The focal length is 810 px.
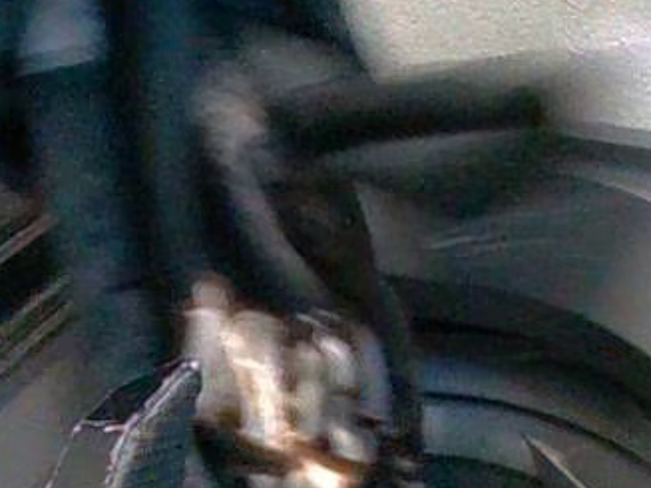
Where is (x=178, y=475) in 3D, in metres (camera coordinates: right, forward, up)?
(-0.018, 0.098, -0.028)

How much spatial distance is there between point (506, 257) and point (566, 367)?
0.192 feet

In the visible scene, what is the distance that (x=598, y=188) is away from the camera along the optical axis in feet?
1.040

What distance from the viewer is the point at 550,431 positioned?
38.4 cm

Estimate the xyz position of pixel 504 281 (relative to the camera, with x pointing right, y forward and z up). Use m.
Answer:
(0.079, 0.355, -0.017)

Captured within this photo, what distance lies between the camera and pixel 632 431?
35.7cm

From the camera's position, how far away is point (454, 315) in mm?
379

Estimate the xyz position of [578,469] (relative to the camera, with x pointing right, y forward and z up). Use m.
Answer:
(0.118, 0.371, -0.106)

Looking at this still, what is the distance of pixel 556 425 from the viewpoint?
0.381 meters

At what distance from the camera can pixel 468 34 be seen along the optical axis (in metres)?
0.707

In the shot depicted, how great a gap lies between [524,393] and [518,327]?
0.040m

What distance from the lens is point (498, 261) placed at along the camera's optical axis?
35.4cm

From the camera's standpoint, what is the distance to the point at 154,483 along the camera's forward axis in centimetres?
8.8

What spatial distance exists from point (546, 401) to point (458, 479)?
0.215 ft

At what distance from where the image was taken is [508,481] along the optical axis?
15.68 inches
